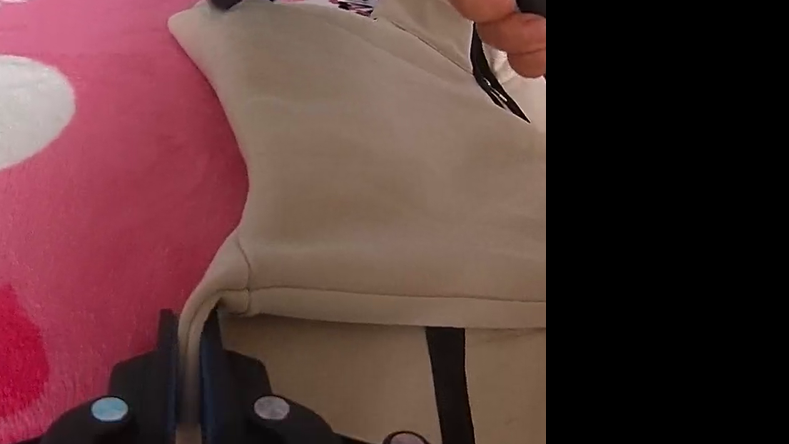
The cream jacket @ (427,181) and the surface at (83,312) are 0.148 meters apart.
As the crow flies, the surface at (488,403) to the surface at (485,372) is 0.012 meters.
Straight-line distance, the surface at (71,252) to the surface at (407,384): 0.121 meters.
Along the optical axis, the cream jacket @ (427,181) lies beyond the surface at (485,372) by 0.040 meters.
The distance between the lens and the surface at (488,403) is 0.139 meters.
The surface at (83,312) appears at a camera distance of 0.124 meters.
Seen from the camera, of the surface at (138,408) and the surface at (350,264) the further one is the surface at (350,264).
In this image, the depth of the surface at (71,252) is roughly 0.137 meters.
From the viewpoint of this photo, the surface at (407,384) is 0.134 meters away.
